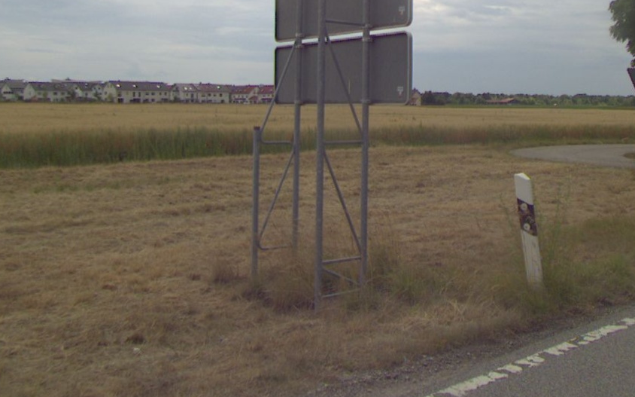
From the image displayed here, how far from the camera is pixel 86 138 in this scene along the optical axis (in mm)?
21439

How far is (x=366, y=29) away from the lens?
6.43 metres

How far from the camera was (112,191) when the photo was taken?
528 inches

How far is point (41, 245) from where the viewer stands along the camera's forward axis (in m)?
8.96

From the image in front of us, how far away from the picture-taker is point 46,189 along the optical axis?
46.7 ft

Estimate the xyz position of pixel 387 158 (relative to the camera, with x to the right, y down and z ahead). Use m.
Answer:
(1.96, -1.08, 20.83)

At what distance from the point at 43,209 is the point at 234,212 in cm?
286

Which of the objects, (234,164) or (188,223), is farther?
(234,164)

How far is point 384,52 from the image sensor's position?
6464 mm

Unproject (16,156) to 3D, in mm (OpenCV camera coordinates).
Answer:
(-7645, -1050, 19245)

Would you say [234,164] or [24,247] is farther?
[234,164]

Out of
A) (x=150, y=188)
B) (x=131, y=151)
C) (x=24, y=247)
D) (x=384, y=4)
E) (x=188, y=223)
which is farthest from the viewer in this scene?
(x=131, y=151)

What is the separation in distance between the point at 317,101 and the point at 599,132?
37.3m

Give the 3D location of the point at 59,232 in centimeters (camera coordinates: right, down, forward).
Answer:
(-332, 40, 984)

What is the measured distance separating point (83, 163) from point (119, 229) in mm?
10878

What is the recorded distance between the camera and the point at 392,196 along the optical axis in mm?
13866

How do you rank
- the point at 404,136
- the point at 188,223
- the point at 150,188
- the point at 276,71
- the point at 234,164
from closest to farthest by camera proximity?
the point at 276,71 < the point at 188,223 < the point at 150,188 < the point at 234,164 < the point at 404,136

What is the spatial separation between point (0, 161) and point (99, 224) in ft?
31.2

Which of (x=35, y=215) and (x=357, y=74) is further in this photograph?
(x=35, y=215)

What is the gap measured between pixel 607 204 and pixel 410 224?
156 inches

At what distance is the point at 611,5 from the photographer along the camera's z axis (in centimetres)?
2739

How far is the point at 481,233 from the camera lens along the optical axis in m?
9.51

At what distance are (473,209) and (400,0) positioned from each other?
6.34 metres
